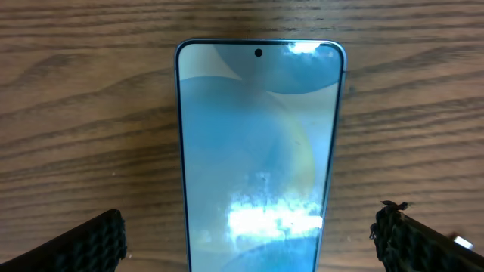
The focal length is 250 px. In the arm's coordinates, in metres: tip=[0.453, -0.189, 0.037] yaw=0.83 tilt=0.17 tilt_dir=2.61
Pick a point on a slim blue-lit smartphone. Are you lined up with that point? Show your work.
Slim blue-lit smartphone: pixel (257, 151)
Where the gripper would land: (243, 184)
Error right in the image ≈ 0.006 m
Error up in the image ≈ 0.018 m
Image right, in the arm's axes = (cos(yaw), sin(yaw)) = (cos(0.83), sin(0.83)) = (0.675, 0.738)
Image up, in the arm's axes = (-sin(yaw), cos(yaw)) = (-0.738, 0.675)
Move = error right * image right + error up * image up = 0.006 * (0.675, 0.738) + 0.018 * (-0.738, 0.675) = (-0.009, 0.017) m
Target = tip + move = (0.453, -0.189) + (-0.009, 0.017) = (0.444, -0.172) m
Distance to move = sqrt((-0.009)^2 + 0.017^2) = 0.019 m
Lined up (within 0.02 m)? 0.019 < 0.02, so yes
